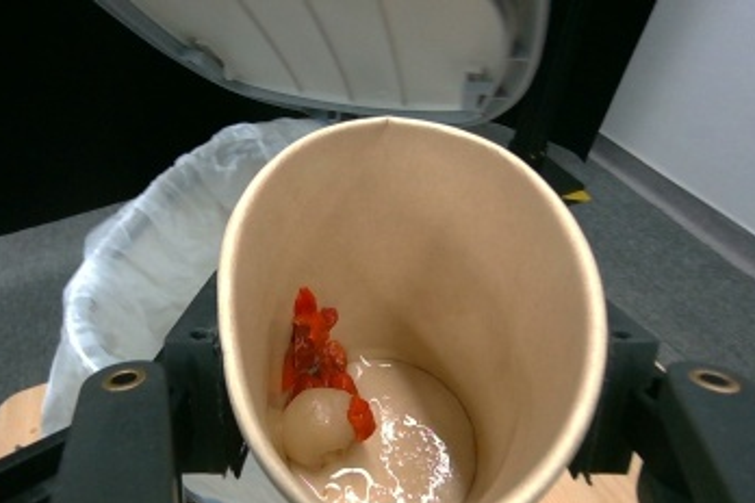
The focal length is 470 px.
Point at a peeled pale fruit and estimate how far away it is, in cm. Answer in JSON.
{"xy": [322, 423], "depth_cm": 10.0}
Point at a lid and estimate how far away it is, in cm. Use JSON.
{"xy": [343, 50], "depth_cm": 23.4}
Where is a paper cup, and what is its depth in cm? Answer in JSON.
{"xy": [408, 326], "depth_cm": 14.9}
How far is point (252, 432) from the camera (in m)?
0.064
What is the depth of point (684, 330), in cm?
117.4
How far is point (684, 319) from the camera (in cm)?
119.7
